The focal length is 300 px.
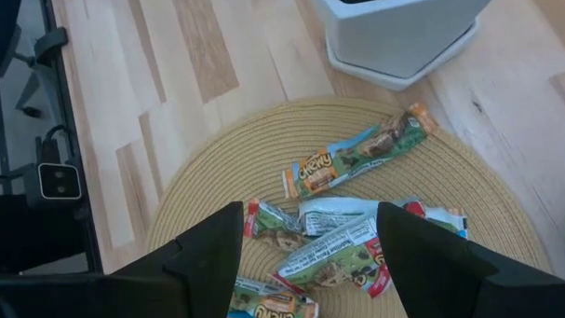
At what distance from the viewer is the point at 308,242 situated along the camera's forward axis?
25.4cm

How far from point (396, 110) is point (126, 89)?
31.3 centimetres

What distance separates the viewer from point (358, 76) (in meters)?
0.276

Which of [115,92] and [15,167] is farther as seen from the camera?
[15,167]

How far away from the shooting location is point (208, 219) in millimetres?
88

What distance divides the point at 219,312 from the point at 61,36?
485 mm

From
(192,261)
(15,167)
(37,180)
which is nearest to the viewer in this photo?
(192,261)

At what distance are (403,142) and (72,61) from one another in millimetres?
434

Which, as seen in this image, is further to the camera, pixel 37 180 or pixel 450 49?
pixel 37 180

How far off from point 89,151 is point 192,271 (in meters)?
0.385

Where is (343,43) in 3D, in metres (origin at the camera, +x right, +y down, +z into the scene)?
(0.040, -0.075, 0.195)

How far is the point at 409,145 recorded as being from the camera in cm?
23.9

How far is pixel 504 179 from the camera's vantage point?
9.16 inches

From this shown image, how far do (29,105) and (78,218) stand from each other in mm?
1782

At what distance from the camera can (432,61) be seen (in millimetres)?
226

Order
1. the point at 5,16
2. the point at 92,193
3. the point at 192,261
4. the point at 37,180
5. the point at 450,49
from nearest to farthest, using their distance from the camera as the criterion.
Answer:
1. the point at 192,261
2. the point at 450,49
3. the point at 37,180
4. the point at 92,193
5. the point at 5,16

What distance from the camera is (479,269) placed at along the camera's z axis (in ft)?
0.197

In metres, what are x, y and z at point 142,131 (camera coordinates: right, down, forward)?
(-0.163, -0.033, 0.351)

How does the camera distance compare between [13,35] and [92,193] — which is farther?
[13,35]

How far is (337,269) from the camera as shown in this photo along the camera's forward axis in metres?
0.224

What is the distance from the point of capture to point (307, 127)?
28.6cm

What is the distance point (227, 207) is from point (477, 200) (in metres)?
0.218

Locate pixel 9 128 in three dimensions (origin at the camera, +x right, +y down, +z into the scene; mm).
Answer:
(-1567, -176, 1712)
